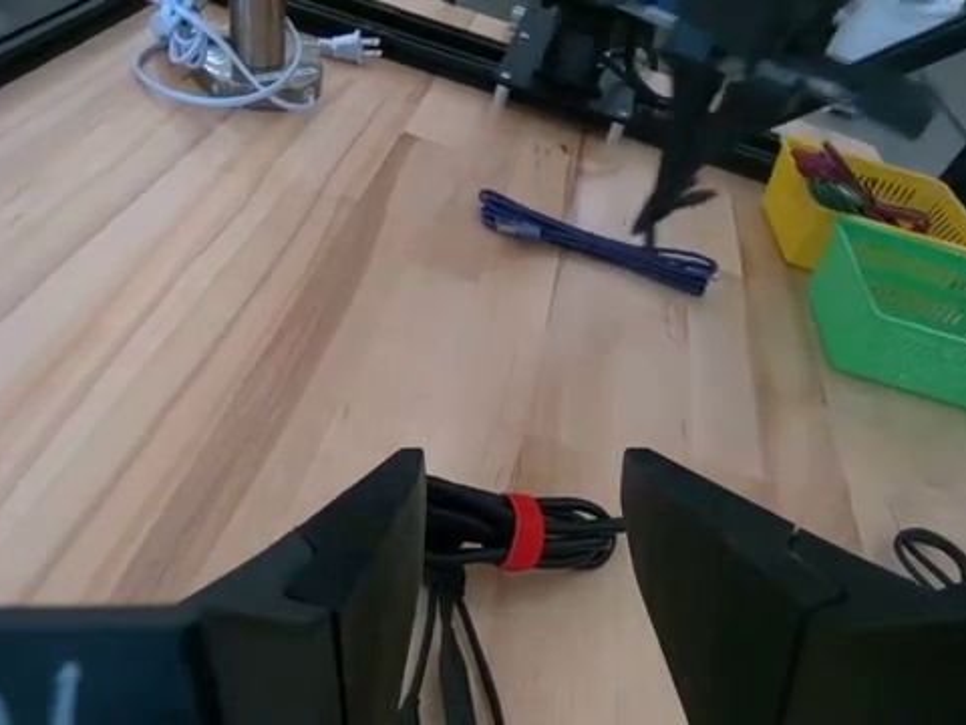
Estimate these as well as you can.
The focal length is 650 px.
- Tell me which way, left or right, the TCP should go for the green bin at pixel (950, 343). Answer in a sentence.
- It's right for the green bin at pixel (950, 343).
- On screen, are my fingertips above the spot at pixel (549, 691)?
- Yes.
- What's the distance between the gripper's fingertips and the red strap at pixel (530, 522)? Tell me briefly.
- About 15.4 cm.
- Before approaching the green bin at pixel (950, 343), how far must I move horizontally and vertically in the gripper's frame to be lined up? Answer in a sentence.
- Go 28.1 cm to the right and 6.4 cm down.
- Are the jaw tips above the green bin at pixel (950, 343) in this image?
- No.
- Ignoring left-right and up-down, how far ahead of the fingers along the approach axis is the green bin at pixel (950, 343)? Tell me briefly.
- About 27.9 cm along the axis.
